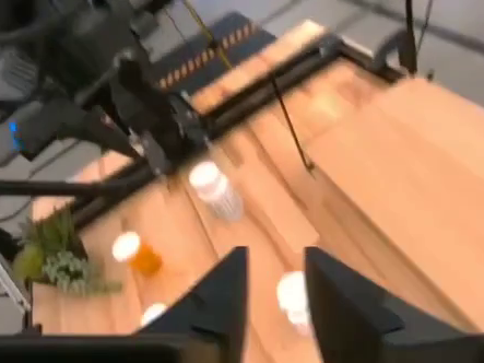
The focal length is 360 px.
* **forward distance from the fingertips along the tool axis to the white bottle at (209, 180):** 14.6in
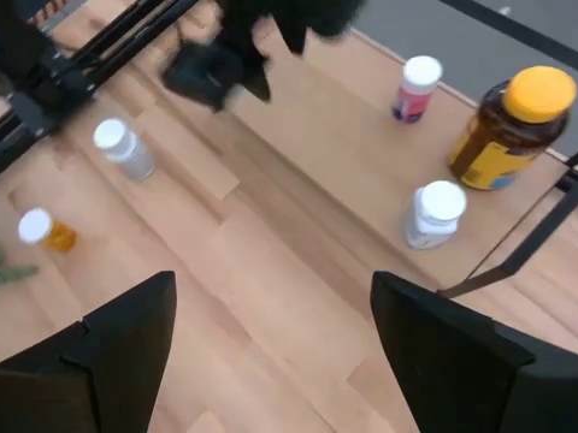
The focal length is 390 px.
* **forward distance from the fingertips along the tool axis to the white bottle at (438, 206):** 9.5in
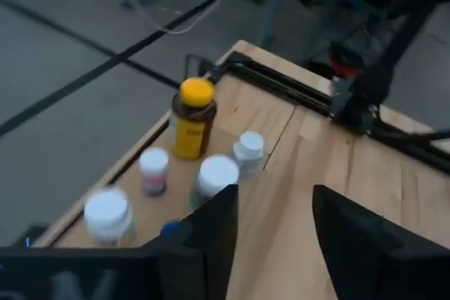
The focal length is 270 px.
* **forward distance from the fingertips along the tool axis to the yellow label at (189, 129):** 12.2in
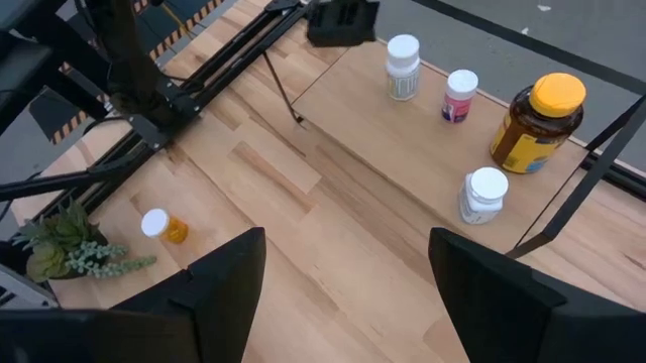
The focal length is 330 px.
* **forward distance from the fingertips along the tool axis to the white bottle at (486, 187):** 9.7in
